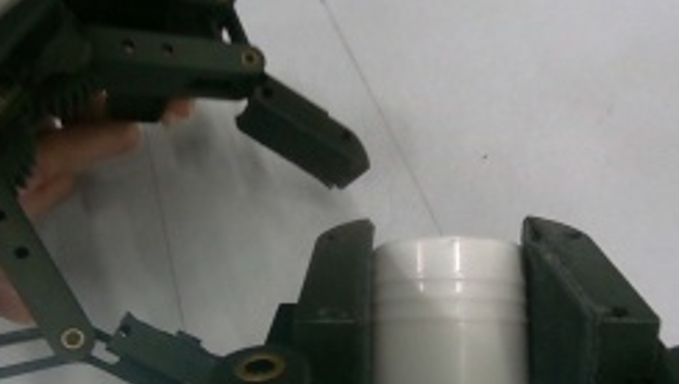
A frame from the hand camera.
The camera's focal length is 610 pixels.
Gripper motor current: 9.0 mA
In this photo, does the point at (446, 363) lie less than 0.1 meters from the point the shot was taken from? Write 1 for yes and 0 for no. 1
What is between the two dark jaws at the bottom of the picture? It is a smooth, shiny white cylinder.
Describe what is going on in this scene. A dark gripper at the bottom has its jaws on either side of a shiny white cylinder. Another dark mechanical gripper reaches in from the left, with part of a person's hand behind it. Behind everything is a pale, mostly bare surface.
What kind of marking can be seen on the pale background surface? Thin, straight dark lines
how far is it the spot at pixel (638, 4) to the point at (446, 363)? I get 0.218 meters.
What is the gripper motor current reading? The gripper motor current is 9.0 mA.
